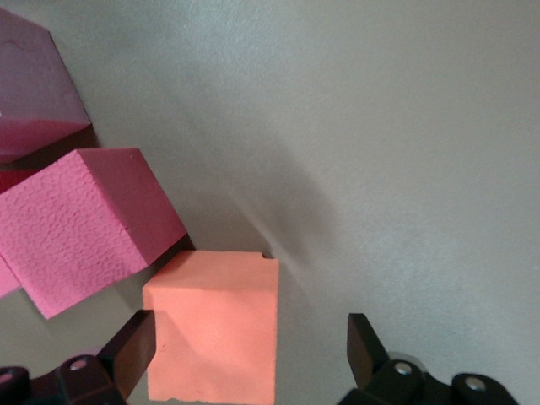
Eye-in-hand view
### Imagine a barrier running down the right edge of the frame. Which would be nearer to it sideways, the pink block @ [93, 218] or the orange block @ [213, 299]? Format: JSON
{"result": "the orange block"}

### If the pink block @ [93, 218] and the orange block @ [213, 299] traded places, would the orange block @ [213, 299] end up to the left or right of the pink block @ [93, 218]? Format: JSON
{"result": "left"}

